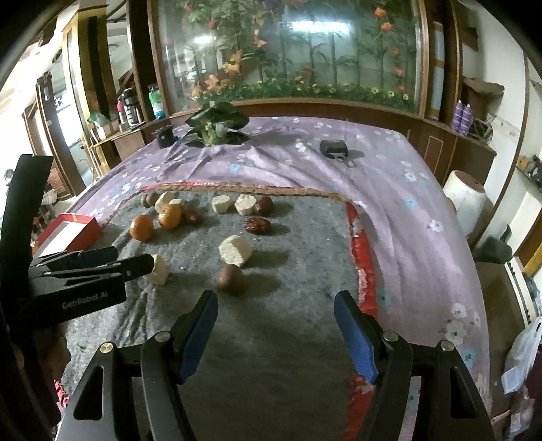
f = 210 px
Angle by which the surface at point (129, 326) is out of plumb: 84°
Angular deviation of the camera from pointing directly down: 49°
